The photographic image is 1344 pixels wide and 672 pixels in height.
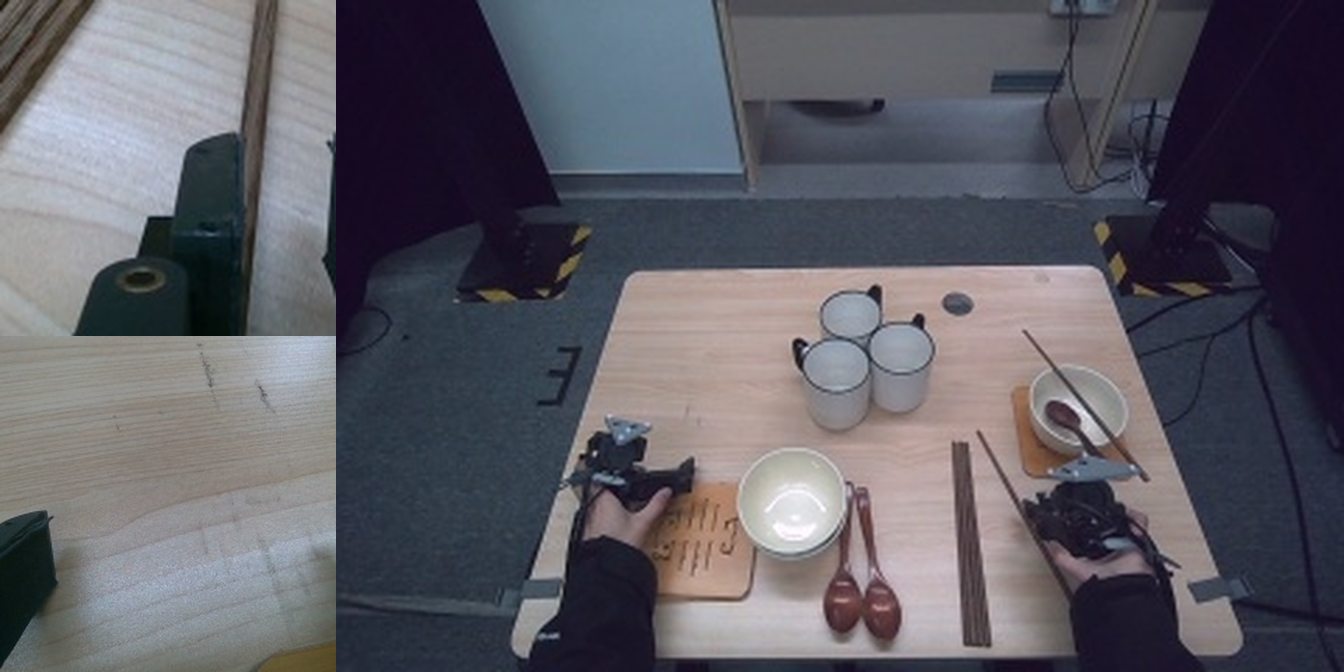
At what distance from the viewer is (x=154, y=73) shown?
0.145 meters

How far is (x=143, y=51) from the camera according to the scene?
148 millimetres

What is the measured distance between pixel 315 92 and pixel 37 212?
0.069 metres

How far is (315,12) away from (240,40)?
2.0 centimetres

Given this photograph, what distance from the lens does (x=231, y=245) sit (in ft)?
0.239

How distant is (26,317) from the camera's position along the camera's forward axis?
0.129 meters

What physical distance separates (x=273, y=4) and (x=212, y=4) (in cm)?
1.5

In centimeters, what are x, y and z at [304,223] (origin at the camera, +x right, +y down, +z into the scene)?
(3.0, 1.2, 12.9)

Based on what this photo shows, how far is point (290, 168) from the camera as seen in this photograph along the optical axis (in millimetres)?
133

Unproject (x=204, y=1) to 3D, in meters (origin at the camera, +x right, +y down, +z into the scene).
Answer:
(0.009, -0.042, 0.151)

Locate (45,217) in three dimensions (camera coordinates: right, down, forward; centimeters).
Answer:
(-2.6, 1.1, 13.6)

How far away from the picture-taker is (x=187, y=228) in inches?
2.91

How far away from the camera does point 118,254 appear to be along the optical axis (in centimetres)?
13.1

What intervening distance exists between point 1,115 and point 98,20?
0.034 m

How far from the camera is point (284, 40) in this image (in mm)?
144

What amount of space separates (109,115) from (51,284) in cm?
4.0

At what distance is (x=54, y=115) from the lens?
0.474 ft
